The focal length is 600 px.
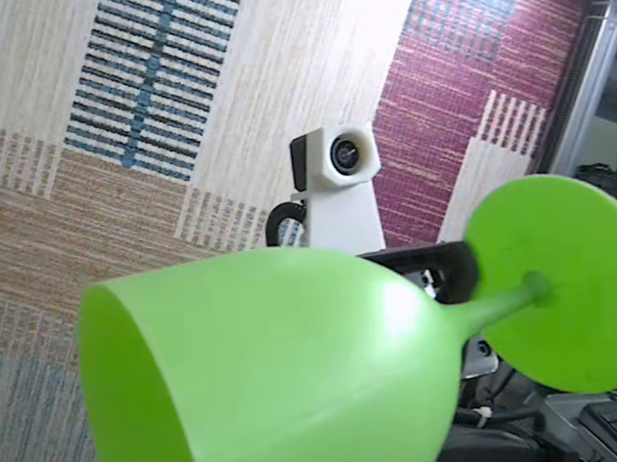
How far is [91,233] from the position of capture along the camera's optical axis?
699 millimetres

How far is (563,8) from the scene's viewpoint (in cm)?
84.6

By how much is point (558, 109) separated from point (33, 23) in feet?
2.18

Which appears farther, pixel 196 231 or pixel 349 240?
pixel 196 231

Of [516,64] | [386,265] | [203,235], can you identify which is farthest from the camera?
[516,64]

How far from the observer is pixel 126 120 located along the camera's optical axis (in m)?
0.69

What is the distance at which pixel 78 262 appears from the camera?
0.70m

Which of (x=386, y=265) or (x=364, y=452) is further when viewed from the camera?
(x=386, y=265)

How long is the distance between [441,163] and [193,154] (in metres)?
0.32

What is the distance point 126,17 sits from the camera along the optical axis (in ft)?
2.21

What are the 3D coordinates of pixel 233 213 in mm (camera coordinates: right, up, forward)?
(-101, 21, 747)

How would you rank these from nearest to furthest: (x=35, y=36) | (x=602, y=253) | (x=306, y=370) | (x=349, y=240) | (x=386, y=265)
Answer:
(x=306, y=370), (x=602, y=253), (x=386, y=265), (x=349, y=240), (x=35, y=36)

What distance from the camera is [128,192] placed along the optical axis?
70.4cm

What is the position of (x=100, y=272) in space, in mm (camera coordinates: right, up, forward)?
(-262, -48, 709)

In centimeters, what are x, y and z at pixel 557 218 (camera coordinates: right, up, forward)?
(8.3, 0.4, 23.4)

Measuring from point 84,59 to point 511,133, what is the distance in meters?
0.55

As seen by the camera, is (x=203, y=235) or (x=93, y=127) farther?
(x=203, y=235)

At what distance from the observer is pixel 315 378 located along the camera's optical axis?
0.438 ft

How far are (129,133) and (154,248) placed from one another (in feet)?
0.45

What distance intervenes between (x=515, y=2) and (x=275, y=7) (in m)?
0.31

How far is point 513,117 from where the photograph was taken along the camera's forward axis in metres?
0.85

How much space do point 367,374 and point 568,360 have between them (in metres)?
0.12

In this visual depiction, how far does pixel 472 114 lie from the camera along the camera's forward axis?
82.8 cm
